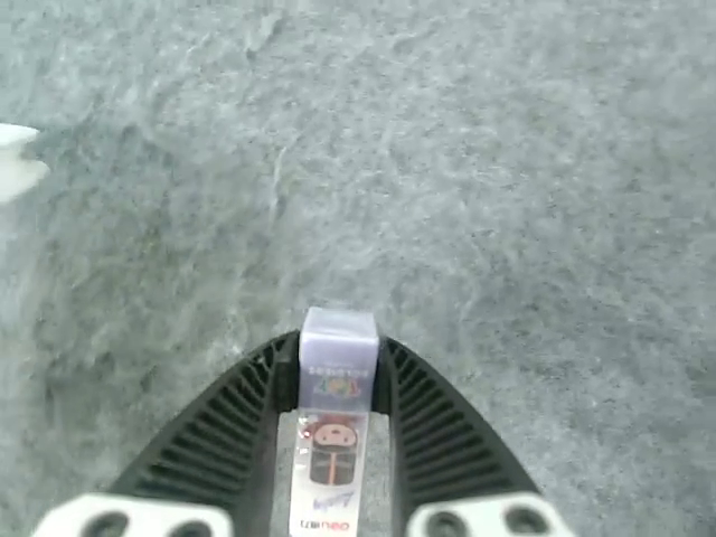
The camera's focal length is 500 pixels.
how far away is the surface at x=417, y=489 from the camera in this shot Roughly 8.5 cm from the viewpoint.
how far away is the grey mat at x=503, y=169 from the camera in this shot Roughly 22.9 cm from the viewpoint.
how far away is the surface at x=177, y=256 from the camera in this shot Roughly 23.4 cm from the viewpoint.
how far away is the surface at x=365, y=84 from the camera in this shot Roughly 24.3 cm from the viewpoint.
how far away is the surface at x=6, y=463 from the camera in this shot Roughly 22.2 cm from the viewpoint.
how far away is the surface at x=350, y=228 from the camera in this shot Roughly 22.9 cm from the viewpoint.
